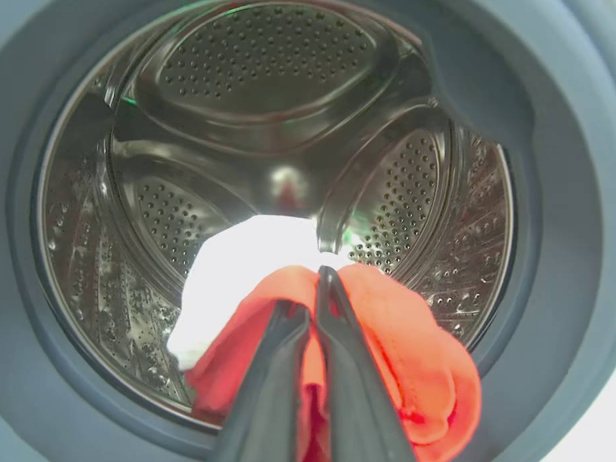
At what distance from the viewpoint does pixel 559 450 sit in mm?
144

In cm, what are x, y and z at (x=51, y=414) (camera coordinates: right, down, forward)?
(-14.4, 10.3, 17.9)

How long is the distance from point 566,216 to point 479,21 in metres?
0.08

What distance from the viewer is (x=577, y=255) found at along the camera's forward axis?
12.1cm

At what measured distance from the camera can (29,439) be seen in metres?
0.16

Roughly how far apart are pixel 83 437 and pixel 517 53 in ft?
0.89

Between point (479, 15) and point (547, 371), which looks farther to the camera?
point (547, 371)

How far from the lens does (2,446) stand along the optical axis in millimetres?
154

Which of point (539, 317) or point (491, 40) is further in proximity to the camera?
point (539, 317)

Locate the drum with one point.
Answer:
(259, 70)

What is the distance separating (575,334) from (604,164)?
2.73 inches

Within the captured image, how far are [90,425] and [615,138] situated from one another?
0.28m

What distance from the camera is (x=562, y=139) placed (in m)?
0.11

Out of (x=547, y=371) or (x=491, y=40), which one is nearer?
(x=491, y=40)

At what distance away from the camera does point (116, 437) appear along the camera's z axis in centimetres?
19.6

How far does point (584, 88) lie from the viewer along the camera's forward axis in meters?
0.09

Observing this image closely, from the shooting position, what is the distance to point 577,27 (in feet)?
0.29

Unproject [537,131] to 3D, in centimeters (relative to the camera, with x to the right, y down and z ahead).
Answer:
(8.0, -3.5, 11.0)
